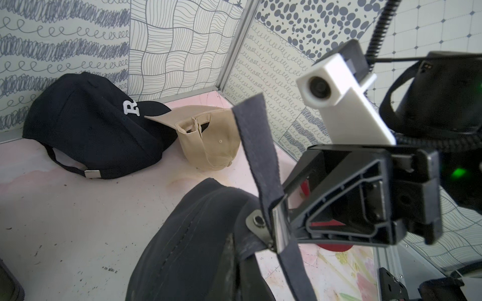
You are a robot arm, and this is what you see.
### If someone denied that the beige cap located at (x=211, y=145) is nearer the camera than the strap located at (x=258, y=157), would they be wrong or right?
Right.

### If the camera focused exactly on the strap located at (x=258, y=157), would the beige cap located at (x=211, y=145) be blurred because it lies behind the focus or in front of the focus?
Behind the focus.

